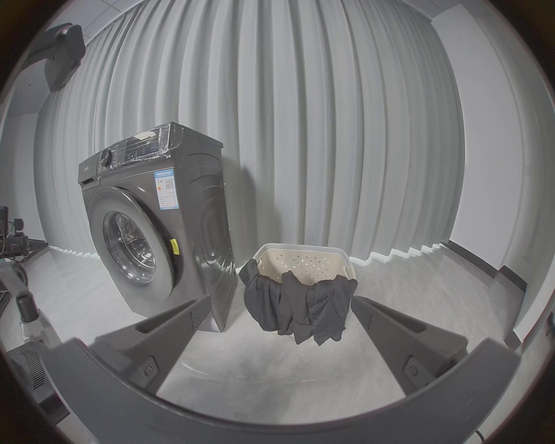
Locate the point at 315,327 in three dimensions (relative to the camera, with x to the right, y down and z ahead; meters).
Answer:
(0.126, 0.350, 0.427)

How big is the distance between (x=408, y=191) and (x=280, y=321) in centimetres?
131.1

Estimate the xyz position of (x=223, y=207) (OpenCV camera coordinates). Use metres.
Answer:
(-0.272, -0.075, 0.736)

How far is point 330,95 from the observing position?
0.707 m

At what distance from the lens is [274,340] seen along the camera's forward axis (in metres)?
0.566

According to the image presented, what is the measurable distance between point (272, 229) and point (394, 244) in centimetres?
111.1

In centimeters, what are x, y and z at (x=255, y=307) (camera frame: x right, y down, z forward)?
(-7.7, 29.3, 46.7)

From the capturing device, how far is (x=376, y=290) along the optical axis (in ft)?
2.620

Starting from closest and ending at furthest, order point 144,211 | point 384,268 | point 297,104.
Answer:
1. point 144,211
2. point 297,104
3. point 384,268

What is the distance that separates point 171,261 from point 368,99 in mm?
1397

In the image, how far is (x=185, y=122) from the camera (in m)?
0.728

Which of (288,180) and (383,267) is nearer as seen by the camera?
(288,180)

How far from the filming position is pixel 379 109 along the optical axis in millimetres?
730

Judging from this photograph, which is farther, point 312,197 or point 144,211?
point 312,197

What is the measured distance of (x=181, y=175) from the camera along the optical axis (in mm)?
370

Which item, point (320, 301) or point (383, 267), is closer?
point (320, 301)

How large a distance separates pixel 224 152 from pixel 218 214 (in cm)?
39.2

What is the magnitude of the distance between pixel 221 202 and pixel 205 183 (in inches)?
6.97

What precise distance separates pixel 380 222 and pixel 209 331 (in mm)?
1358

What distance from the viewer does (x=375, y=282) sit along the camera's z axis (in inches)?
34.17

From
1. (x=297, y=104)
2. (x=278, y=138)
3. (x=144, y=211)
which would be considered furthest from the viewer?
(x=278, y=138)

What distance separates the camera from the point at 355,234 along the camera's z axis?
1075 millimetres

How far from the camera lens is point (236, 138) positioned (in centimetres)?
83.2
